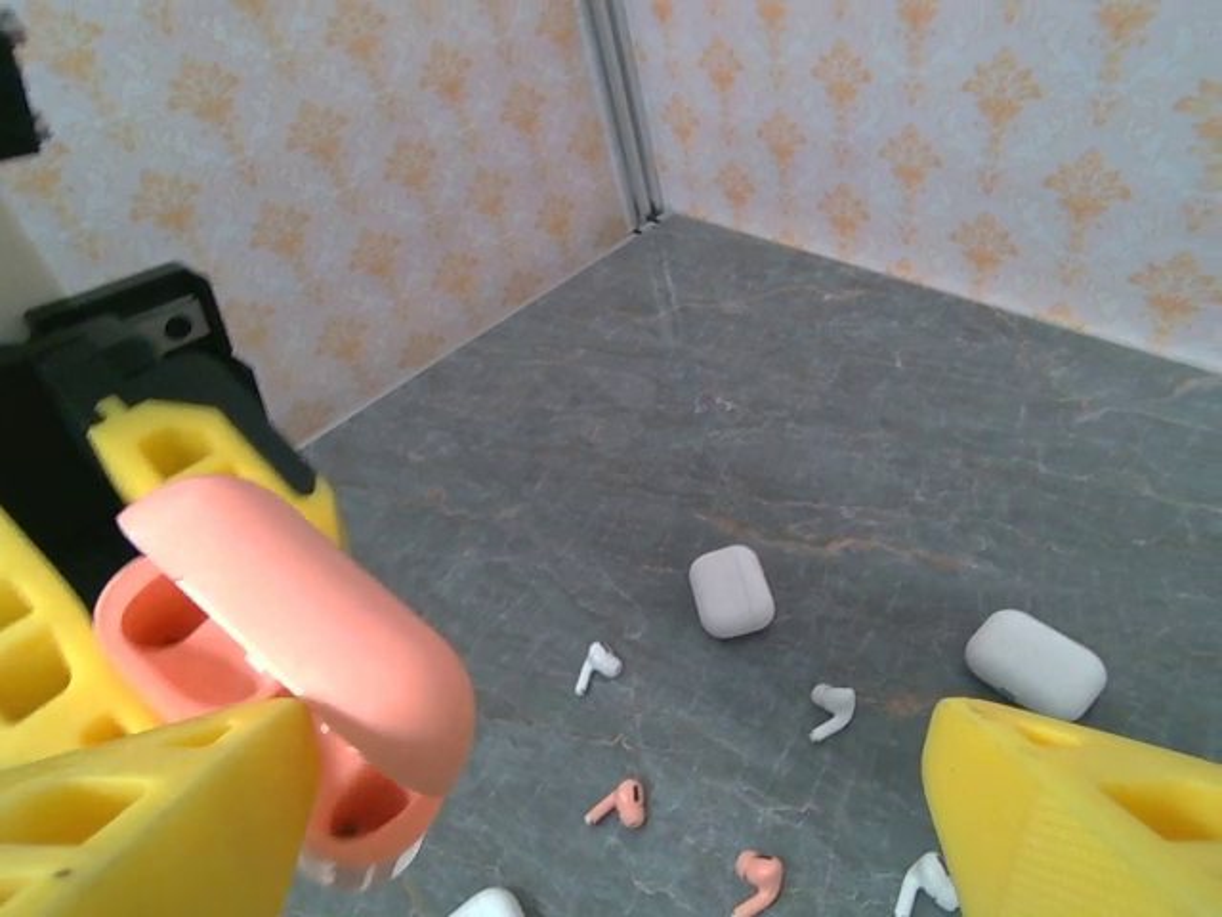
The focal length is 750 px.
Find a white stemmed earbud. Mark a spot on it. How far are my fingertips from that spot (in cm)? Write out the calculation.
Where the fingertips would meet: pixel (621, 733), depth ≈ 9.3 cm
White stemmed earbud: pixel (837, 702), depth ≈ 39.0 cm
Forward = object depth − fingertip depth = 39.0 − 9.3 = 29.7 cm
Right of the fingertips ≈ 11.4 cm
Down from the fingertips ≈ 9.6 cm
Straight-line distance = √(forward² + right² + down²) = √(29.7² + 11.4² + 9.6²) = 33.2 cm
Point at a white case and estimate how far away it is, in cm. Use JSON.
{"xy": [1028, 660], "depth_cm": 37.4}
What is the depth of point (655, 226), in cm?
86.7
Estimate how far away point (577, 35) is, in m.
0.801
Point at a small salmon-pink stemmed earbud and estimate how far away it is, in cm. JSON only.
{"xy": [625, 797], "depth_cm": 37.7}
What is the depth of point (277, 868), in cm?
8.4
